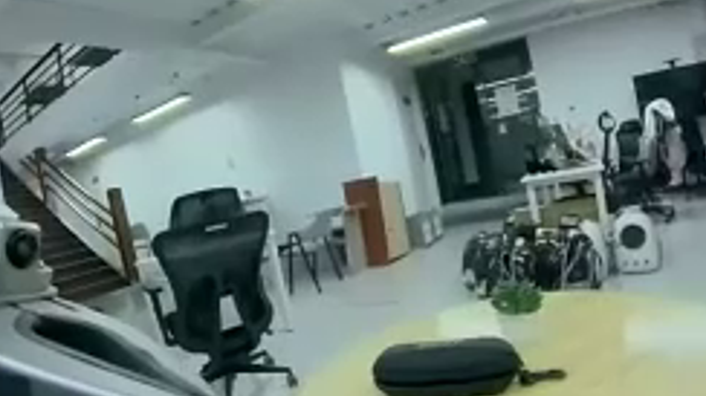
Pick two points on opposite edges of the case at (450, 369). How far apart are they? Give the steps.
True size ≈ 16.3 cm
Opposite edges: (374, 376), (524, 364)
Apparent size = sqrt((524 - 374)^2 + (376 - 364)^2) = 150 px
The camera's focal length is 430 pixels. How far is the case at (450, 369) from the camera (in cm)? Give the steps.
Depth = focal length * true size / apparent size = 430 * 16.3 / 150 = 46.7 cm
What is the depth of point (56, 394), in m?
0.107
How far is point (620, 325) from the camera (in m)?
0.526
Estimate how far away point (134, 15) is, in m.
3.456
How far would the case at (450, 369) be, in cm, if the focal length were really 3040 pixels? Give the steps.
Depth = focal length * true size / apparent size = 3040 * 16.3 / 150 = 330.3 cm
